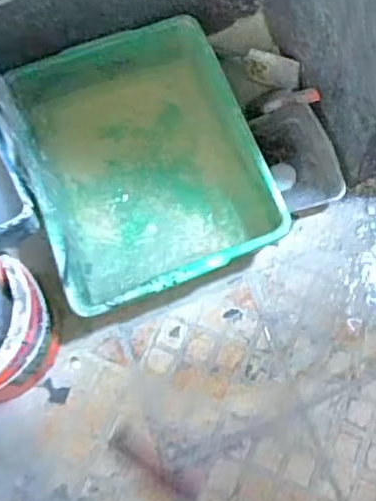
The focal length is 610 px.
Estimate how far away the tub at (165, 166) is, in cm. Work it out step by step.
Edge pixels: (91, 40), (182, 284)
Real span ≈ 38.9 cm
Span in the image = √((182 − 91)² + (284 − 40)²) = 260 px
Depth = focal length × real span / span in the image = 610 × 38.9 / 260 = 91.3 cm
